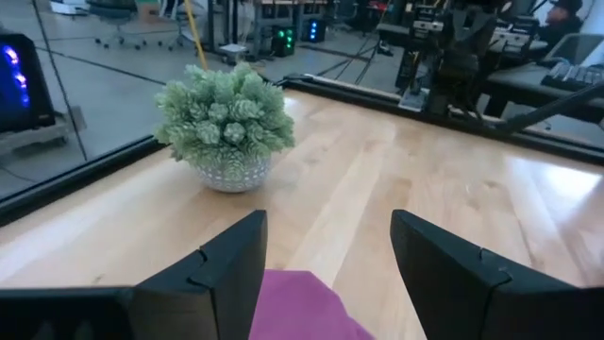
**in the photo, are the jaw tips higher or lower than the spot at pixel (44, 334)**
higher

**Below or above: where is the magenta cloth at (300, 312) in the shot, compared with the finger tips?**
below

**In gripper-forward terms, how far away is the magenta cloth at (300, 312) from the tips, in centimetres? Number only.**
6.9

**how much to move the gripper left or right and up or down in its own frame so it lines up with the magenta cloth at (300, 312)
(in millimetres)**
left: 13; down: 107

